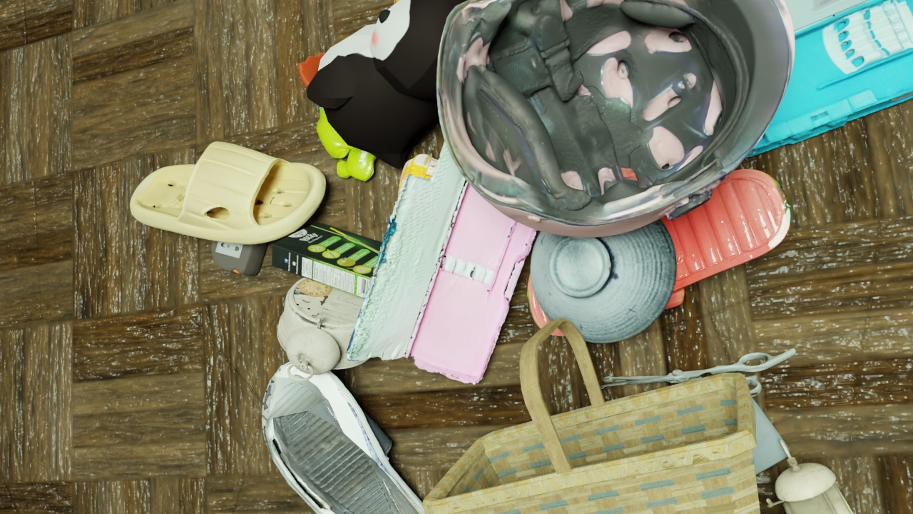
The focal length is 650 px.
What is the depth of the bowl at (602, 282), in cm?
57.2
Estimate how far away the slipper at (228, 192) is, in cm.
73.4
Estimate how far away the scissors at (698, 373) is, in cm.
59.7
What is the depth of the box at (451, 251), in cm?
62.1
